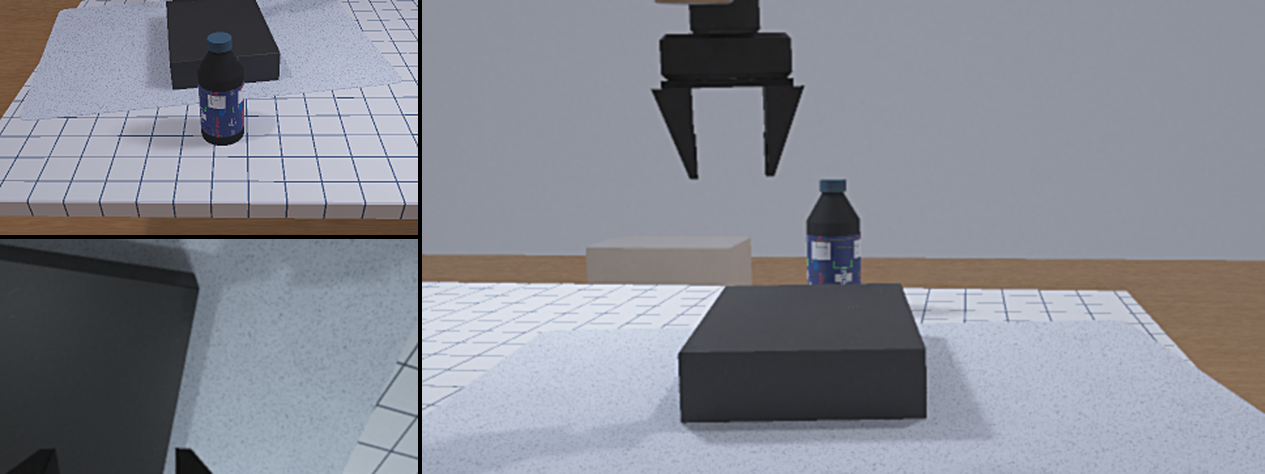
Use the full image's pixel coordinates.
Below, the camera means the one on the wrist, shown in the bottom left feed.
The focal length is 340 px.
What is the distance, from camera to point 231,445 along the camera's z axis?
0.360 m

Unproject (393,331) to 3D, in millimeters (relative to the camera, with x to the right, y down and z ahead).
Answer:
(155, -21, 323)

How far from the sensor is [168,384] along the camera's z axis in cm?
26.2

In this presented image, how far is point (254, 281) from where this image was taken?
0.950 ft

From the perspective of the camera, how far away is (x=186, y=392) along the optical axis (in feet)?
1.073

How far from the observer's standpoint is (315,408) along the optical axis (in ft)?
1.148

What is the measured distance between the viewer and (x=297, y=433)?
36.1cm

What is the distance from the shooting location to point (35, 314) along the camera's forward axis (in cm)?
22.7

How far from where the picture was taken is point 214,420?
0.344m

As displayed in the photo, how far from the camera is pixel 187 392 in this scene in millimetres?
327
